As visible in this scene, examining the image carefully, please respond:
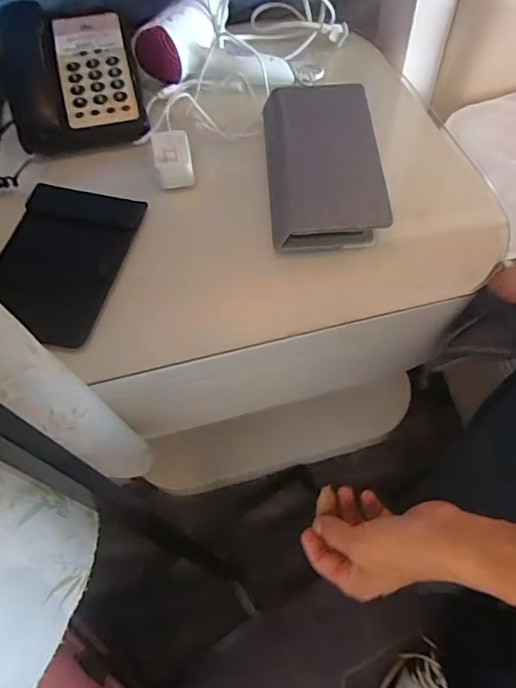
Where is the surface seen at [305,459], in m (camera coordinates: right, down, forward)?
(0.110, 0.250, 0.989)

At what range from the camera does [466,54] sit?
75.0 centimetres

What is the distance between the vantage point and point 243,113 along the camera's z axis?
2.278 feet

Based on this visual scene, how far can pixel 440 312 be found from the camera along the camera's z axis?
535 millimetres

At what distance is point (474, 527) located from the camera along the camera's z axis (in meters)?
0.319

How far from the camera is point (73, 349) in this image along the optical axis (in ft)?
1.669

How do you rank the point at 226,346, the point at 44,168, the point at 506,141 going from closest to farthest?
the point at 226,346, the point at 44,168, the point at 506,141

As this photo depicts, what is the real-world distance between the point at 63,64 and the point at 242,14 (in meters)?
0.311

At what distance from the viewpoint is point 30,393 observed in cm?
38.6

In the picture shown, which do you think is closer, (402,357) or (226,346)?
(226,346)

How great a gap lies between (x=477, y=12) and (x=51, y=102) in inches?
24.14

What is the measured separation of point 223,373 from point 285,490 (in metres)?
0.524

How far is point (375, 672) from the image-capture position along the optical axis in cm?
77.0

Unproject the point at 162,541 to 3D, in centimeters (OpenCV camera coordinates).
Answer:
(-17.3, 38.4, 92.6)

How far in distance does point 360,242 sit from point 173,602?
0.758 meters

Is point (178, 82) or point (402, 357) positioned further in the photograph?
point (178, 82)

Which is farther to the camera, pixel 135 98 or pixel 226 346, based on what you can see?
pixel 135 98

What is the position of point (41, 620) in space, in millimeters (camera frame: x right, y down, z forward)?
(-162, 215, 380)

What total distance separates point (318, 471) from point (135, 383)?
0.595m

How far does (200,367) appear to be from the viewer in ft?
1.671

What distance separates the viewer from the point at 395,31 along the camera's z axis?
77.4 centimetres

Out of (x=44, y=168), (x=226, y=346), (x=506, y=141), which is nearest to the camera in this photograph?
(x=226, y=346)

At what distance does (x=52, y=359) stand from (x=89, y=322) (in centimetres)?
14.6
